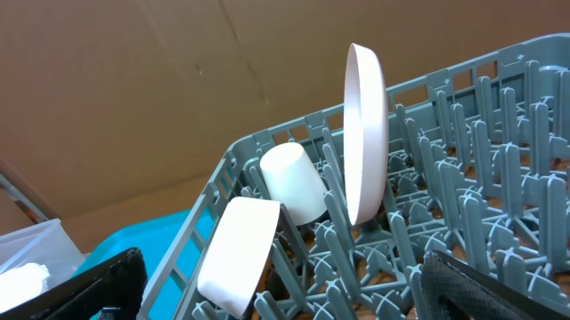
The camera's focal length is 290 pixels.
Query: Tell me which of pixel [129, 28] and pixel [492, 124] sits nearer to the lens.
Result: pixel [492, 124]
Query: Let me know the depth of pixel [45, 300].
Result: ~6.0cm
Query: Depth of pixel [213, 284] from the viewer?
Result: ~23.8cm
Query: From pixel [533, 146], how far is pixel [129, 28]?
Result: ~66.1cm
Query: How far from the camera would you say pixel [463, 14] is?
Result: ~47.5cm
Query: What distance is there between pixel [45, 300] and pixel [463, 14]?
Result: ~60.6cm
